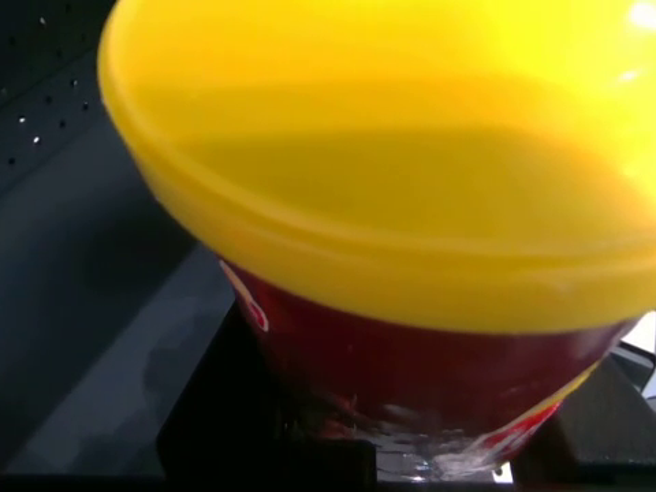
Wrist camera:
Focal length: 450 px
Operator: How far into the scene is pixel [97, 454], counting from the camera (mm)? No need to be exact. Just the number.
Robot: 251
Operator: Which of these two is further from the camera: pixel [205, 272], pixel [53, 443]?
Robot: pixel [205, 272]
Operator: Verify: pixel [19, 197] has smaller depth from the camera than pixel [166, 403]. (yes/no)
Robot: No
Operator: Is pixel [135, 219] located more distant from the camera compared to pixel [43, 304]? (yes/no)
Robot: Yes
